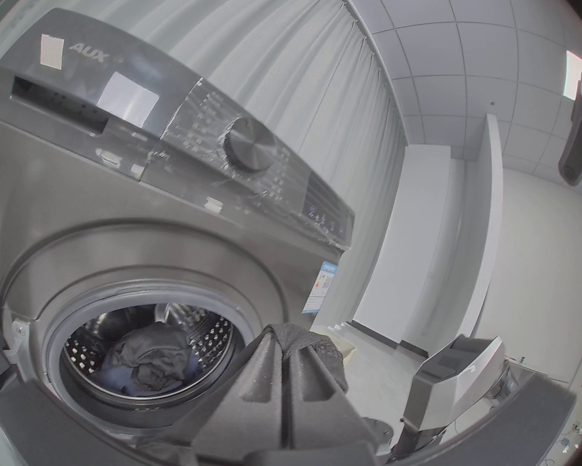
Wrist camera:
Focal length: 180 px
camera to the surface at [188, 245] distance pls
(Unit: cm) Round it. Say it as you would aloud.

seventeen centimetres

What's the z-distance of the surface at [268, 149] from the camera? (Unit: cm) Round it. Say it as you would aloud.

nineteen centimetres

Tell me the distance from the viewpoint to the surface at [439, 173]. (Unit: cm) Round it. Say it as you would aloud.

two hundred nineteen centimetres

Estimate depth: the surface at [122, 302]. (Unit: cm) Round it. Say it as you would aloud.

thirteen centimetres

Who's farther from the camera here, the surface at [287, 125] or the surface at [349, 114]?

the surface at [349, 114]

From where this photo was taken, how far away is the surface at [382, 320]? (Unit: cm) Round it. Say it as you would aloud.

two hundred fifteen centimetres

